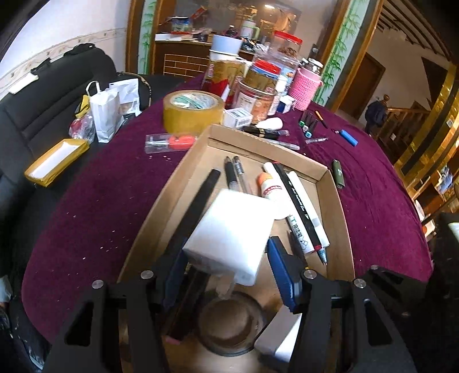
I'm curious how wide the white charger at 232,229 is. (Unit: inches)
I'd put it at 1.7 in.

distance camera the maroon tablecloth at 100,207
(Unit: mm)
Close to 165 mm.

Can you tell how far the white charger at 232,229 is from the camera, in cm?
Looks like 10.4 cm.

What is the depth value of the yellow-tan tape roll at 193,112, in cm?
It's about 24.1 cm away.

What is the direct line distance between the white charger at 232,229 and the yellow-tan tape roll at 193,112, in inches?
Around 8.1 in.

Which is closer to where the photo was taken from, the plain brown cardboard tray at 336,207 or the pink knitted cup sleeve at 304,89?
The plain brown cardboard tray sits closer.

